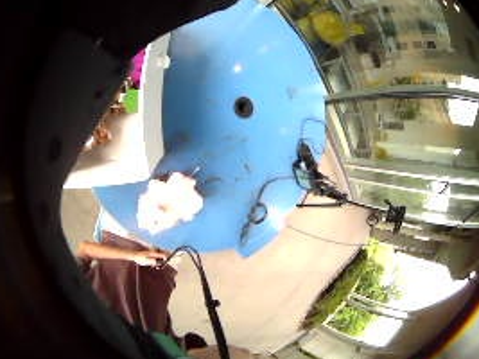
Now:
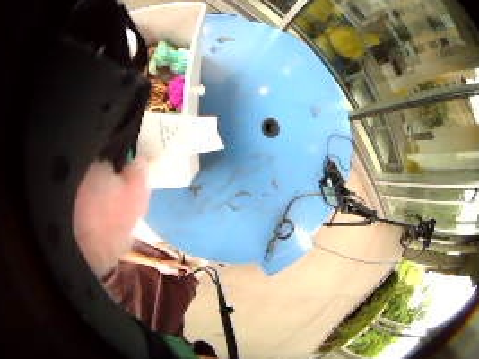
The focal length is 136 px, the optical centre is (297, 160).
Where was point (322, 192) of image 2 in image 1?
[294, 175]
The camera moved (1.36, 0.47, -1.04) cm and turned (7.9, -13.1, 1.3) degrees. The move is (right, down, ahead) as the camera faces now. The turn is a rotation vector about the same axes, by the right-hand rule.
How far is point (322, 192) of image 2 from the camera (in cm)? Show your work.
Same point in image 1: (294, 175)
Lens distortion: small
Without the rotation = (294, 175) rotated by (-7.9, 13.1, -1.3) degrees = (326, 195)
Shift in x = 326 − 322 = 4 px, too small to triangulate
Depth ≈ 57.5 cm
